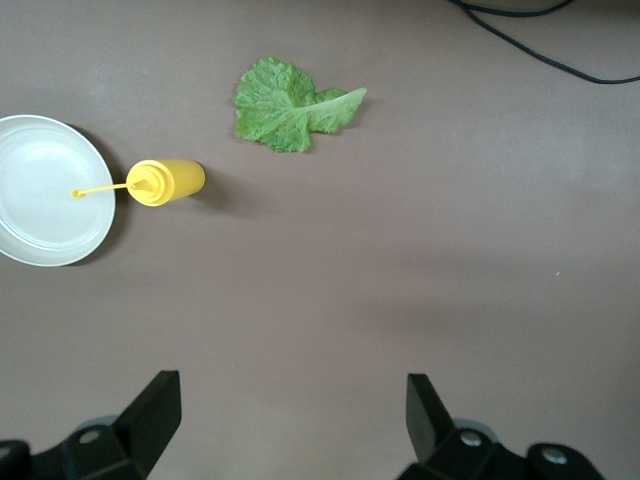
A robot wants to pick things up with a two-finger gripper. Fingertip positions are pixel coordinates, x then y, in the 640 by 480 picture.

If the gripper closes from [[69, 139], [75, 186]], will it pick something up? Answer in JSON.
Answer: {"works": false, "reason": "finger_hits_object"}

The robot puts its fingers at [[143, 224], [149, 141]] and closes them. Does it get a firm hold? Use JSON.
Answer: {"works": true}

